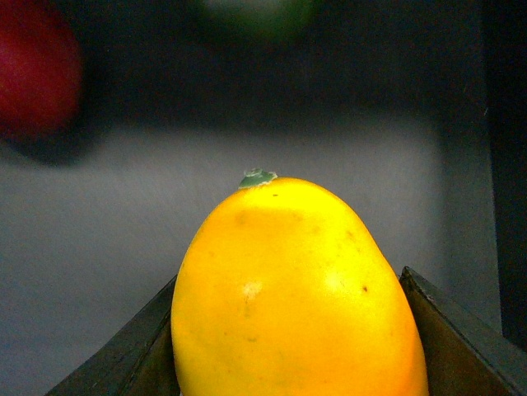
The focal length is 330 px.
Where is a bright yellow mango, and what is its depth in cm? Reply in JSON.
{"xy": [292, 296], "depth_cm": 6.6}
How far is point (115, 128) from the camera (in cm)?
19.5
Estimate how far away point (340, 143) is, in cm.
21.4
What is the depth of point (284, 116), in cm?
21.1
